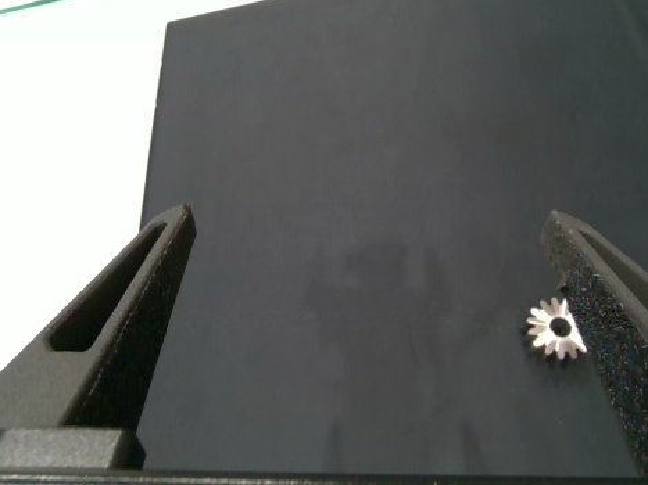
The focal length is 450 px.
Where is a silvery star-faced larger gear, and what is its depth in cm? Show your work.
Pixel: (551, 320)
Edges: (541, 301), (564, 358)
Apparent size = √((564 − 541)² + (358 − 301)²) = 61 px
Actual size ≈ 4.7 cm
Distance from the camera = focal length × actual size / apparent size = 450 × 4.7 / 61 = 34.7 cm
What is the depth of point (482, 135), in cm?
49.3
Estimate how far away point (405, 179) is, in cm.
48.4
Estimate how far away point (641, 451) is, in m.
0.084
